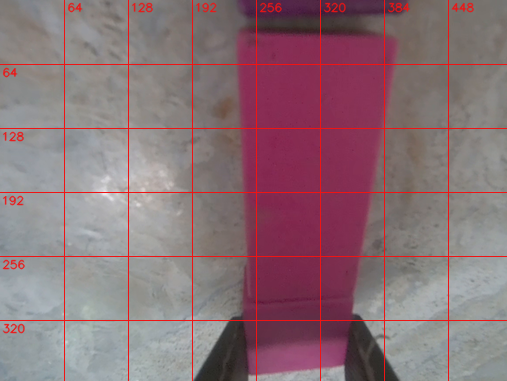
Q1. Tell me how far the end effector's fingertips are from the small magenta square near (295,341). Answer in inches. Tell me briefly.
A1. The separation between the fingertips and the small magenta square near (295,341) measures 0.4 inches.

